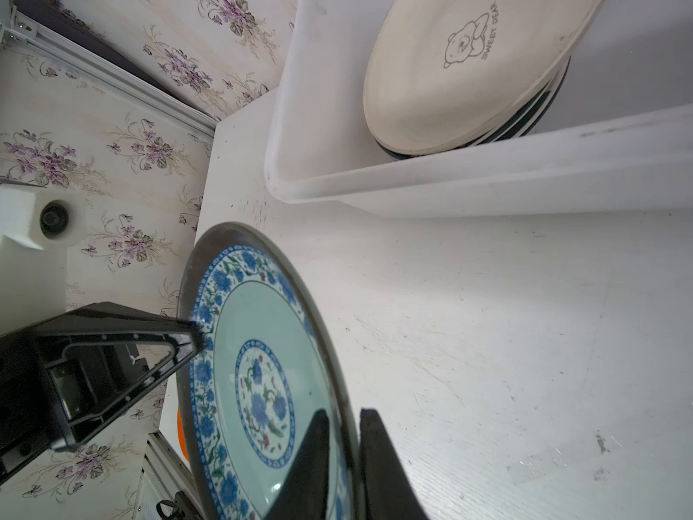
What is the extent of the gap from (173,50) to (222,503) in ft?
2.44

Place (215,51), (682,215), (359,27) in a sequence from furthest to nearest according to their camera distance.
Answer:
(215,51) → (359,27) → (682,215)

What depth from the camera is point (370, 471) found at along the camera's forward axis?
0.06m

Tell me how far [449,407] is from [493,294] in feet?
0.34

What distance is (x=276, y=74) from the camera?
0.58 meters

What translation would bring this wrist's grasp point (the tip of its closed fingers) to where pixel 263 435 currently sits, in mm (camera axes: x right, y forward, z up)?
(-36, 43, -28)

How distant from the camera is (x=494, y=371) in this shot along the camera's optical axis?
24.4 centimetres

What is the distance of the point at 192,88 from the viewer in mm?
677

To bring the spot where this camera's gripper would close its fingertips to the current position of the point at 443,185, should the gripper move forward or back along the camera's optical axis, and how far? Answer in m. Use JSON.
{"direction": "forward", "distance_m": 0.052}

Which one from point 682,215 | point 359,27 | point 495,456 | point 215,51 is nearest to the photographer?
point 682,215

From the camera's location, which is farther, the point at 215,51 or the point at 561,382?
the point at 215,51

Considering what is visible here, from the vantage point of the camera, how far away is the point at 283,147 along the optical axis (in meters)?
0.25

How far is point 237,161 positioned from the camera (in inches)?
24.70

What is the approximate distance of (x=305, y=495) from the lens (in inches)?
2.38

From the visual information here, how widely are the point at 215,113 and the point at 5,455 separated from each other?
2.523 feet

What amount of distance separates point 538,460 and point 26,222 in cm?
35.3

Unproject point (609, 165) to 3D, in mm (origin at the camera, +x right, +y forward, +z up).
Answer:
(94, 106, 32)

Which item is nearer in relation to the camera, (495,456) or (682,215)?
(682,215)

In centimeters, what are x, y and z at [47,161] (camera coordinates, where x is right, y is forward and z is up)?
(-59.3, 56.0, 18.3)

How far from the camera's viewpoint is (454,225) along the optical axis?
287 millimetres

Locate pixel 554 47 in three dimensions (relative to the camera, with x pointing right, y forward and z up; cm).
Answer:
(13.3, 18.8, 12.7)

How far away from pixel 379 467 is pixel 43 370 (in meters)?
0.19

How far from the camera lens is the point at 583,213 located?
22.4 cm

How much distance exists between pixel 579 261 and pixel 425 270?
0.399 ft

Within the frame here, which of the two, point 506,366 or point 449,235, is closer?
point 506,366

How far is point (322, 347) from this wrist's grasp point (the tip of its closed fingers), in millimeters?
31

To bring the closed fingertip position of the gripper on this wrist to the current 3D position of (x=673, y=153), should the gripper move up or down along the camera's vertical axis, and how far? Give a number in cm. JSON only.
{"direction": "up", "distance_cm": 8.2}
